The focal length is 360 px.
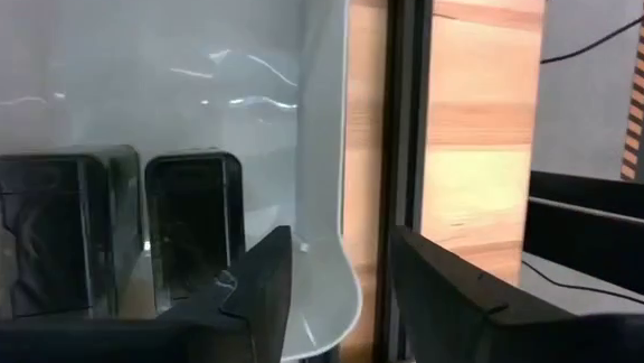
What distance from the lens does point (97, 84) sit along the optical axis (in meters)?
0.18

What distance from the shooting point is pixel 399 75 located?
0.718ft

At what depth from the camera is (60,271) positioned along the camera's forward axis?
111 millimetres

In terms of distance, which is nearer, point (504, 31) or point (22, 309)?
point (22, 309)

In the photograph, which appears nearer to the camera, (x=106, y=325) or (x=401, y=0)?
(x=106, y=325)

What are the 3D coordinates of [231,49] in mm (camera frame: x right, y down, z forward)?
(-49, -71, 196)

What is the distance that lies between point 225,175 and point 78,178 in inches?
1.92

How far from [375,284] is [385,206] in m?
0.05

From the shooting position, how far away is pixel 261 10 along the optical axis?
198mm

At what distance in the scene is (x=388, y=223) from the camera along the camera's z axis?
0.24 m

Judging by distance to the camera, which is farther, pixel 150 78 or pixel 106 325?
pixel 150 78

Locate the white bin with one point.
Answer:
(328, 151)

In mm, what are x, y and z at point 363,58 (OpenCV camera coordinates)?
(26, -75, 223)

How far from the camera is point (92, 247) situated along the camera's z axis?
11.4 centimetres

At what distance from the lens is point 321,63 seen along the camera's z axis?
184 millimetres

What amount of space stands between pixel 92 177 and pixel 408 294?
0.330ft

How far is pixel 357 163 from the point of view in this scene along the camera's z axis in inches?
9.08

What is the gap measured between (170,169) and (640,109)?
188.2cm
